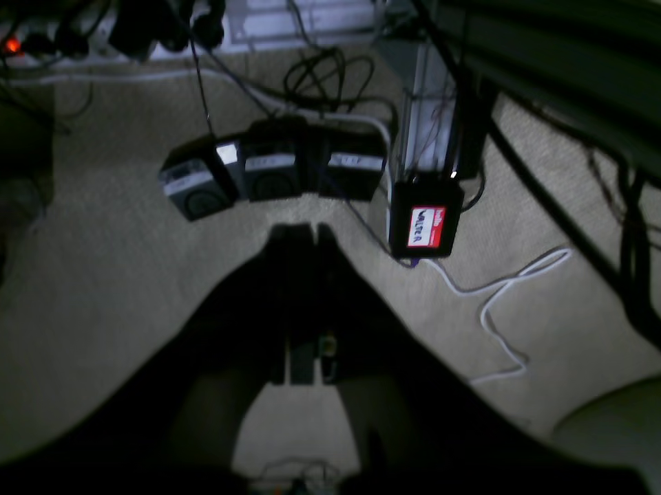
Q1. Depth to the red-labelled box, please. In centimeters, please.
A1. 60.7 centimetres

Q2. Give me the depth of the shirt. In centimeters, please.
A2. Not in frame

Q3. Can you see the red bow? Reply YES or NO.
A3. NO

